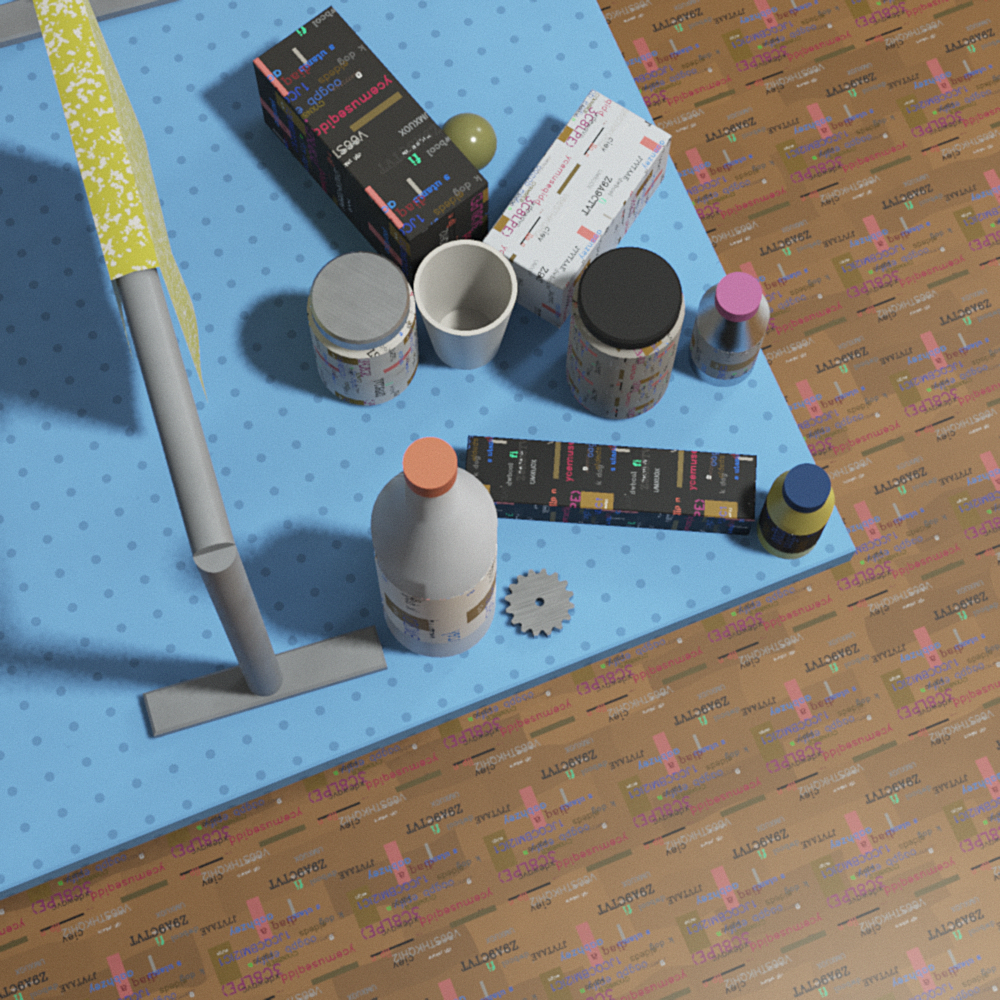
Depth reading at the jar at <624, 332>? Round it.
147 cm
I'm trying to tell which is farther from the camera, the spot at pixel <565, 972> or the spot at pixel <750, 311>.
the spot at pixel <565, 972>
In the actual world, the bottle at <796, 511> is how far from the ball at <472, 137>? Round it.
36 cm
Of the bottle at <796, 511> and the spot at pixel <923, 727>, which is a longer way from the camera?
the spot at pixel <923, 727>
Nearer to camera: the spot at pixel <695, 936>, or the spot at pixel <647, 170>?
the spot at pixel <647, 170>
